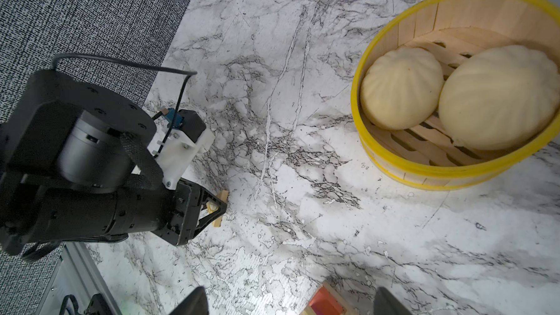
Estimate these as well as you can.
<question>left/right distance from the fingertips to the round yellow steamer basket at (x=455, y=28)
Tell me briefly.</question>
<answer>Close to 17.3 cm right.</answer>
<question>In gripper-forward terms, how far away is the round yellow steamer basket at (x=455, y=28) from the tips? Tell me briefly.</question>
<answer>19.6 cm along the approach axis.</answer>
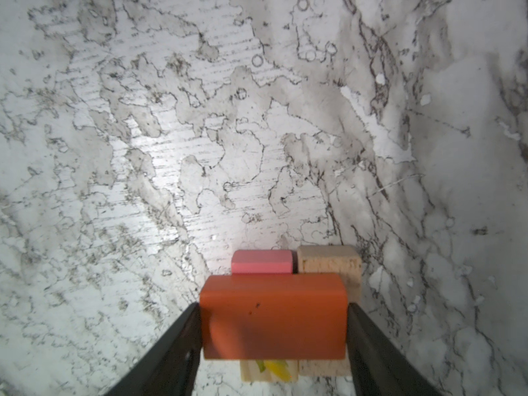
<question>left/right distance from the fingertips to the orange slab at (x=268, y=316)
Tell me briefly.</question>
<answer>Close to 0.2 cm left.</answer>
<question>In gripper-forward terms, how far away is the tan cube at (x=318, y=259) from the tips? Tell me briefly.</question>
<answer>1.6 cm along the approach axis.</answer>
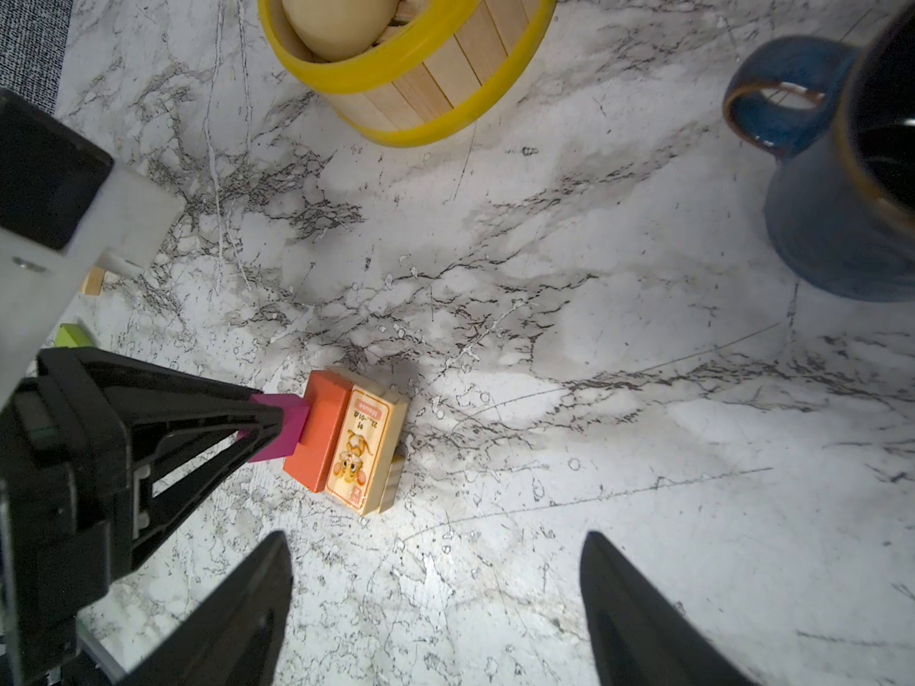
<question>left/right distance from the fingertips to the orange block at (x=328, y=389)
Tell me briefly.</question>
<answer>Close to 6.1 cm left.</answer>
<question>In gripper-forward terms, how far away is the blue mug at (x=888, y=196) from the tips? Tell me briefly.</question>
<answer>2.9 cm along the approach axis.</answer>
